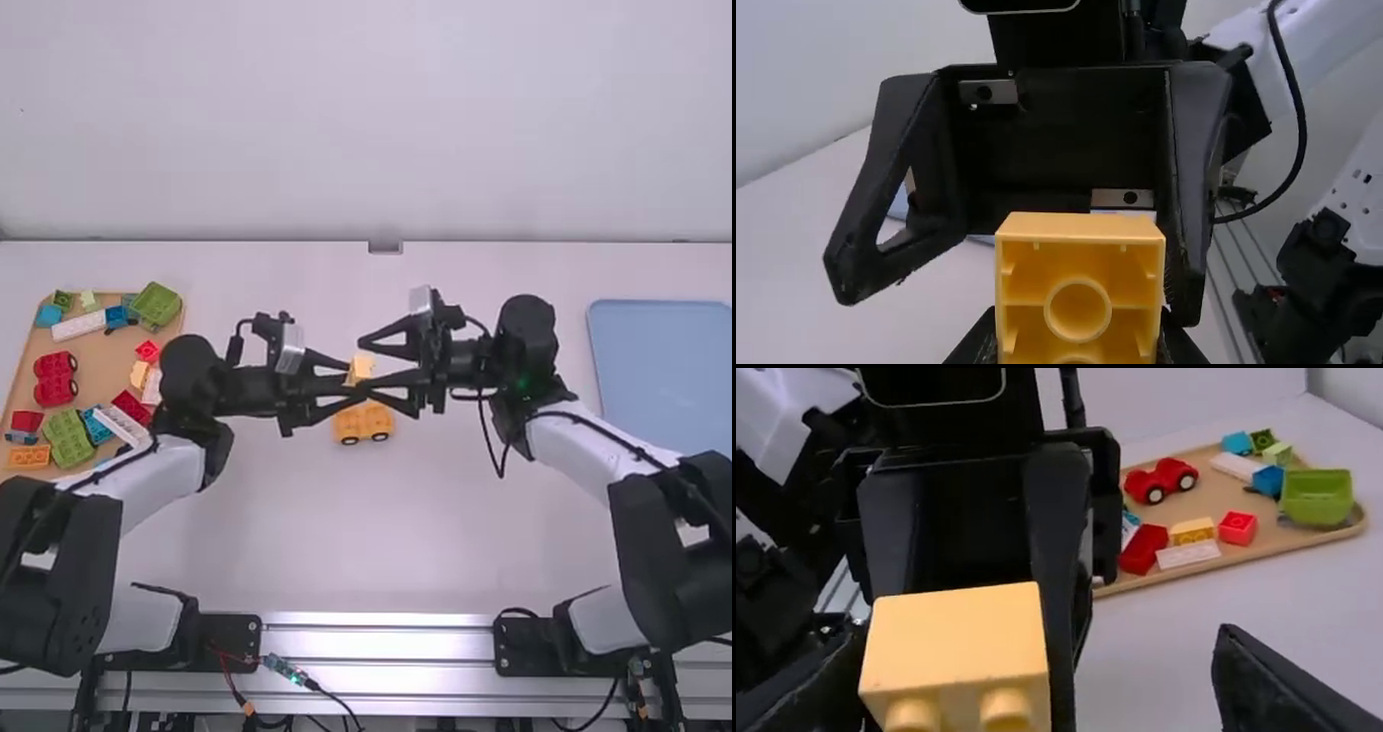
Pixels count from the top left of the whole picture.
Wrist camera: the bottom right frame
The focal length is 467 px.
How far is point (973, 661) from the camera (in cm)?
8.0
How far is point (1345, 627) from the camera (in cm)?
38.5
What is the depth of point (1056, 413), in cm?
82.6
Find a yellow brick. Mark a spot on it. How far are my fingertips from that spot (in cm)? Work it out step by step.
Where the fingertips would meet: pixel (1041, 653), depth ≈ 9.5 cm
Yellow brick: pixel (955, 637), depth ≈ 8.4 cm
Forward = object depth - fingertip depth = 8.4 - 9.5 = -1.1 cm
Right of the fingertips ≈ -1.6 cm
Down from the fingertips ≈ -0.7 cm
Total distance = √(forward² + right² + down²) = √((-1.1)² + (-1.6)² + (-0.7)²) = 2.1 cm
